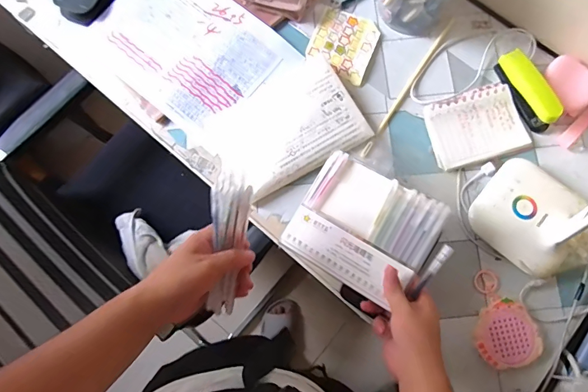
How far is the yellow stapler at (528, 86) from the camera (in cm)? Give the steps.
Opposite edges: (504, 54), (551, 124)
Actual size: about 12.4 cm
Size in pixels = sqrt((551 - 504)^2 + (124 - 54)^2) = 84 px
Focal length: about 410 px
Depth = focal length * actual size / size in pixels = 410 * 12.4 / 84 = 60.5 cm
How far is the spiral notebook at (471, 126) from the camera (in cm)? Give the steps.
Opposite edges: (430, 142), (519, 114)
Actual size: about 13.7 cm
Size in pixels = sqrt((519 - 430)^2 + (142 - 114)^2) = 93 px
Depth = focal length * actual size / size in pixels = 410 * 13.7 / 93 = 60.4 cm
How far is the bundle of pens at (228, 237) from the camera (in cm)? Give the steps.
Opposite edges: (231, 171), (226, 314)
Actual size: about 15.8 cm
Size in pixels = sqrt((231 - 226)^2 + (314 - 171)^2) = 143 px
Depth = focal length * actual size / size in pixels = 410 * 15.8 / 143 = 45.3 cm
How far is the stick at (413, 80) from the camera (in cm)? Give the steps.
Opposite edges: (454, 19), (360, 158)
Actual size: about 25.6 cm
Size in pixels = sqrt((454 - 360)^2 + (158 - 19)^2) = 168 px
Depth = focal length * actual size / size in pixels = 410 * 25.6 / 168 = 62.5 cm
